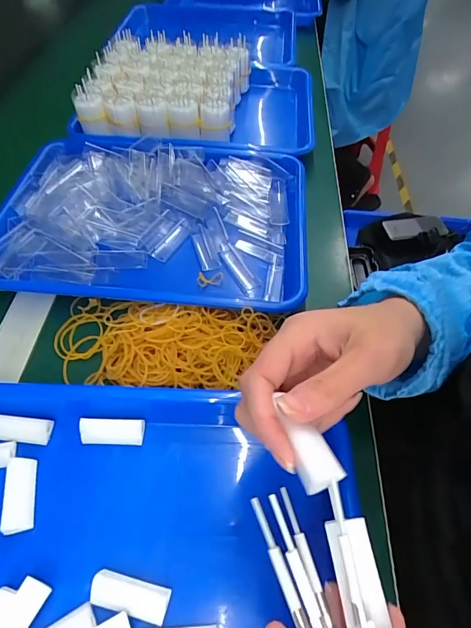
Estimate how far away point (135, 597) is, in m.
0.223
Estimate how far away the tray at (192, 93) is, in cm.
55.7
